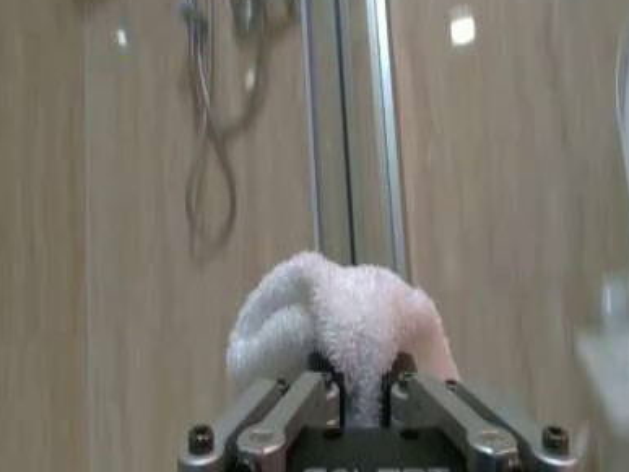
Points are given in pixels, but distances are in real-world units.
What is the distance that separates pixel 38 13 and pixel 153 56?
0.294 meters

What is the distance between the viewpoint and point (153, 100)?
145.7 centimetres

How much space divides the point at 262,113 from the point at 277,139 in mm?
68

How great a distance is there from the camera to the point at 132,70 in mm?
1485

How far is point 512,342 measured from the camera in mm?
1143

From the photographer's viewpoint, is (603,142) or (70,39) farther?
(70,39)

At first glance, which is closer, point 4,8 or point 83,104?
point 4,8

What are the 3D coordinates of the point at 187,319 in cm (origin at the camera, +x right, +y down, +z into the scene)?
(-32.3, 15.6, 137.0)

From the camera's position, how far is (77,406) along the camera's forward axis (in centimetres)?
141.3

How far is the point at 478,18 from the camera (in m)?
1.225

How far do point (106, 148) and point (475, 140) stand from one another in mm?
992

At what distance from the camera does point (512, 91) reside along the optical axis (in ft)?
3.894

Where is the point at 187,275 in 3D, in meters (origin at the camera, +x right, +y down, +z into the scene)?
(-0.327, 0.073, 1.381)

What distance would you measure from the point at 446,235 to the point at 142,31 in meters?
0.939

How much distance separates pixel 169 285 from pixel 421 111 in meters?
0.720

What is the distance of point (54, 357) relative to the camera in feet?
4.452

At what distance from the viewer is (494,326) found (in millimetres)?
1157

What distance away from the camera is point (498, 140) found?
118.8 cm

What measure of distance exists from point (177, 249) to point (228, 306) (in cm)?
18.4

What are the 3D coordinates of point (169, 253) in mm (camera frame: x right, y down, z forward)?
(-379, 30, 1403)
